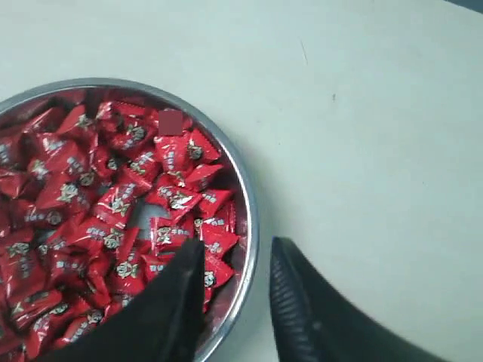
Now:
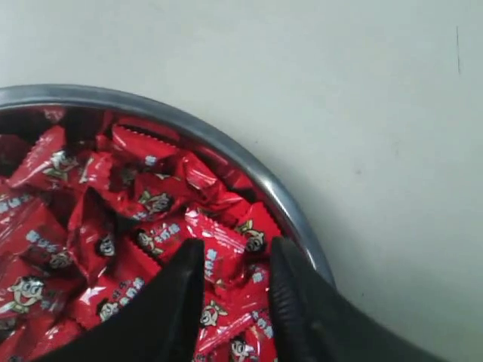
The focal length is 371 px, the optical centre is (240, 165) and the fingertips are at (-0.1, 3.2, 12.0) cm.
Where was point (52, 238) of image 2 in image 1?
[81, 162]
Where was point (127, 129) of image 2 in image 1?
[117, 101]
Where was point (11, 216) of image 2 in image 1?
[58, 151]
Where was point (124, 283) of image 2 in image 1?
[123, 185]
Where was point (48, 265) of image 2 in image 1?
[79, 180]
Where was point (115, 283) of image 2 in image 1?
[118, 186]
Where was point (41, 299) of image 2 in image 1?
[77, 195]
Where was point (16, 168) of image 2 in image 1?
[59, 126]
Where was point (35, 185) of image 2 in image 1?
[71, 132]
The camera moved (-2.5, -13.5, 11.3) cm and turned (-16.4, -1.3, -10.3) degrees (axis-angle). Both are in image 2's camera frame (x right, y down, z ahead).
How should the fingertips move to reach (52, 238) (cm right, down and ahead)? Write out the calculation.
Match in image 1: (81, 162)
Lens distortion: small
Corrected for the turn = (81, 162) rotated by (16.4, 1.3, 10.3) degrees = (95, 24)
Shift in y = 24 − 238 = -214 px
Pixels from centre = 24 − 165 = -141 px
Depth = (focal length × move down − pixels from centre × move ahead) / shift = (371 × (-13.5) − (-141) × 11.3) / (-214) = (-5008.5 − (-1593.3)) / (-214) = -3415.2 / (-214) = 16.0 cm
Right of the camera = (x − centre x) × depth / focal length = (52 − 240) × 16.0 / 371 = -8.1 cm
Down from the camera = (y − centre y) × depth / focal length = (238 − 165) × 16.0 / 371 = 3.1 cm
Offset = (right, down, depth) − fingertips = (-8.1, 3.1, 16.0) − (-0.1, 3.2, 12.0) = (-8.0, -0.1, 4.0) cm
Between the fingers? no
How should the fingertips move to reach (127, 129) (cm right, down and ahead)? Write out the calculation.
Match in image 1: (117, 101)
Lens distortion: small
Corrected for the turn = (117, 101) rotated by (16.4, 1.3, 10.3) degrees = (139, -39)
Shift in y = -39 − 129 = -168 px
Pixels from centre = -39 − 165 = -204 px
Depth = (focal length × move down − pixels from centre × move ahead) / shift = (371 × (-13.5) − (-204) × 11.3) / (-168) = (-5008.5 − (-2305.2)) / (-168) = -2703.3 / (-168) = 16.1 cm
Right of the camera = (x − centre x) × depth / focal length = (127 − 240) × 16.1 / 371 = -4.9 cm
Down from the camera = (y − centre y) × depth / focal length = (129 − 165) × 16.1 / 371 = -1.6 cm
Offset = (right, down, depth) − fingertips = (-4.9, -1.6, 16.1) − (-0.1, 3.2, 12.0) = (-4.8, -4.8, 4.1) cm
Between the fingers? no
